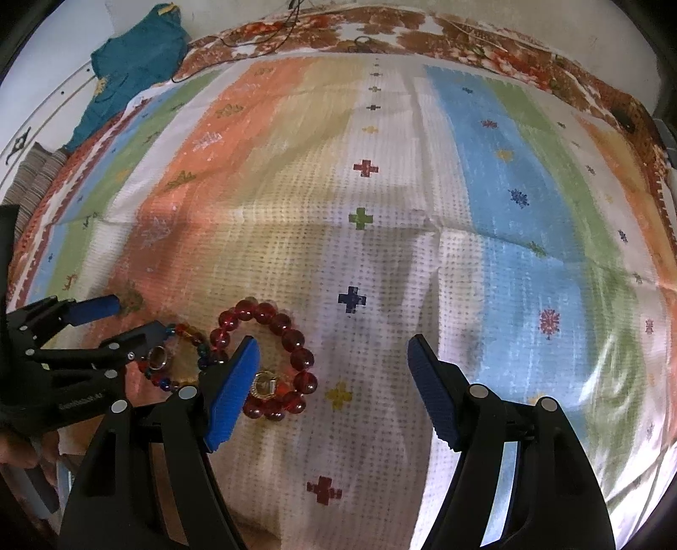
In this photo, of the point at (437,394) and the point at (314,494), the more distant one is the point at (314,494).
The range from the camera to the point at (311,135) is 0.230 m.
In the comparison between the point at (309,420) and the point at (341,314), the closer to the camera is the point at (309,420).
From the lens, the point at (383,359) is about 0.139 m away.
